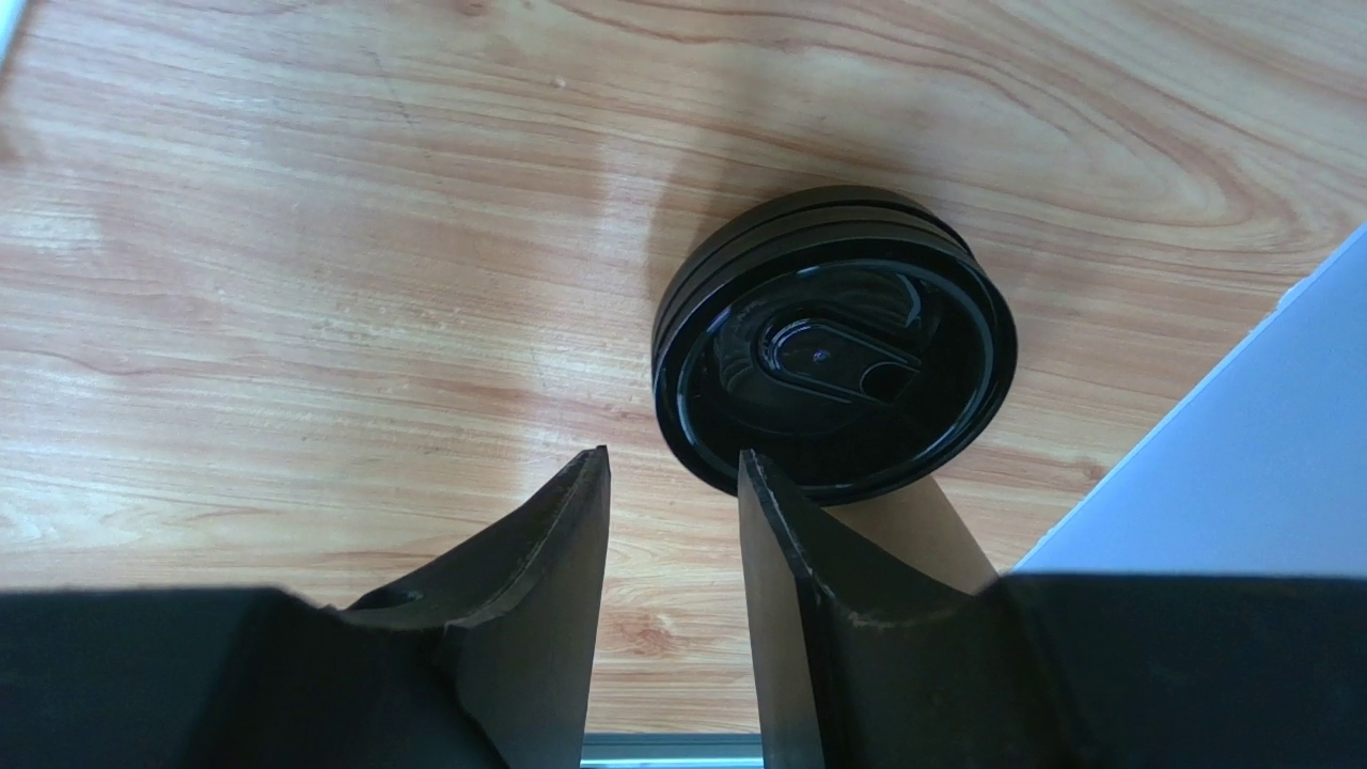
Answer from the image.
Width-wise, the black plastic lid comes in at 84 mm.
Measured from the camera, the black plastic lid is 186 mm away.
